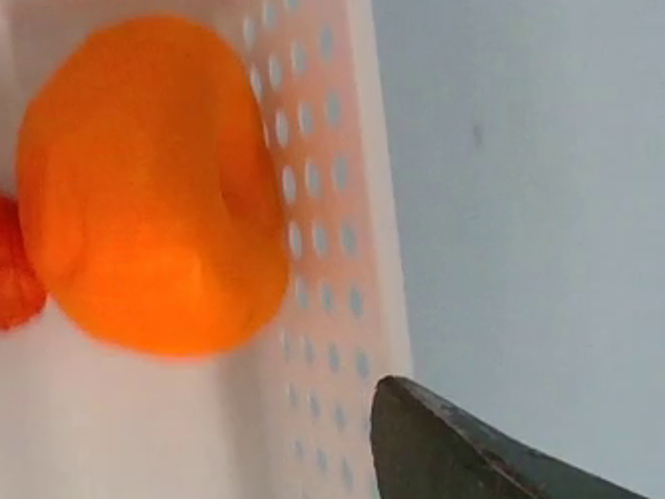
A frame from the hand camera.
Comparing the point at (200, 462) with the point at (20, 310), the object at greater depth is the point at (200, 462).
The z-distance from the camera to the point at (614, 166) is 31.5 cm.
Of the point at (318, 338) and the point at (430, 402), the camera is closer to the point at (430, 402).
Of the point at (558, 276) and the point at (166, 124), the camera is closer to the point at (166, 124).
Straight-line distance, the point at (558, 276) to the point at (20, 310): 18.0 cm.
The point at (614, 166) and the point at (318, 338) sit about 13.8 cm from each other.
